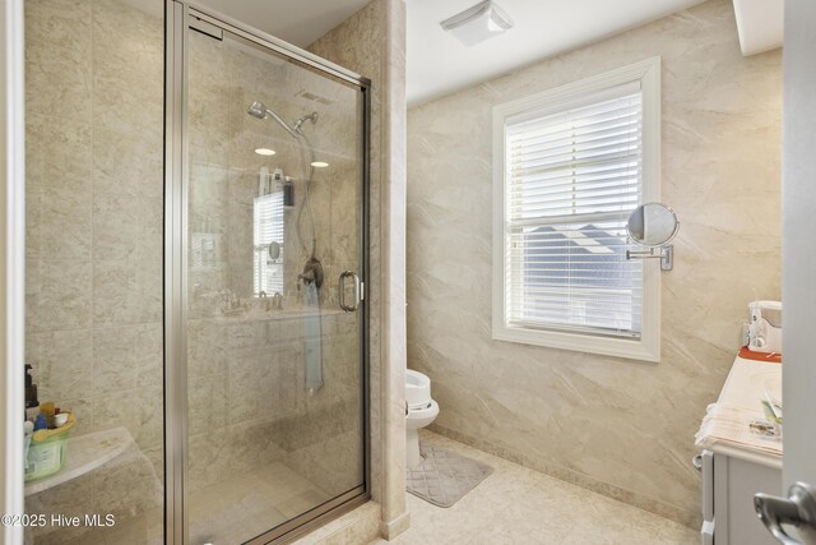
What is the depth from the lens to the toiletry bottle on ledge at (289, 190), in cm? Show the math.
Opposite edges: (288, 177), (288, 207)
Real size across the view ≈ 12.6 cm
Size in the image = 207 - 177 = 30 px
Focal length ≈ 410 px
Depth = focal length * real size / size in the image = 410 * 12.6 / 30 = 172.2 cm
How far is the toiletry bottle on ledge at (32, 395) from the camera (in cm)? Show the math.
Opposite edges: (29, 363), (30, 419)
Real size across the view ≈ 18.8 cm
Size in the image = sqrt((30 - 29)^2 + (419 - 363)^2) = 56 px
Depth = focal length * real size / size in the image = 410 * 18.8 / 56 = 137.6 cm
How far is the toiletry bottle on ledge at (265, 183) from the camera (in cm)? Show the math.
Opposite edges: (264, 166), (264, 195)
Real size across the view ≈ 11.7 cm
Size in the image = 195 - 166 = 29 px
Depth = focal length * real size / size in the image = 410 * 11.7 / 29 = 165.4 cm
